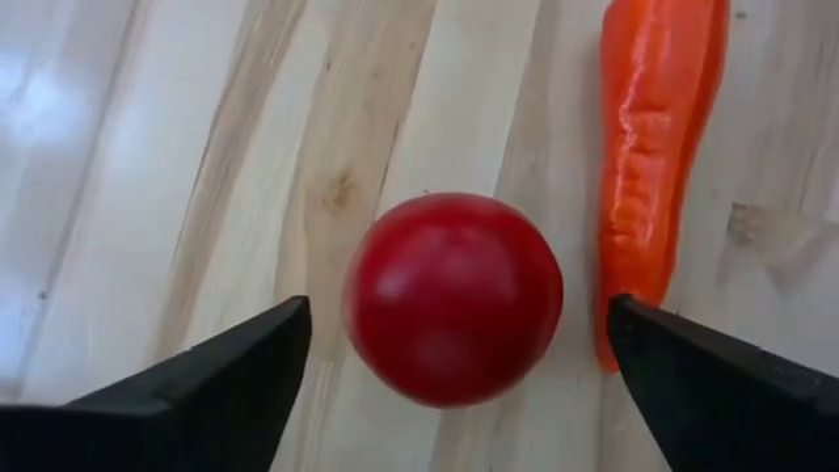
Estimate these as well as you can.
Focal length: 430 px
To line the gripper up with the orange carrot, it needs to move 6.7 cm to the right.
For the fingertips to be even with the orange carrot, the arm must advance 5.3 cm.
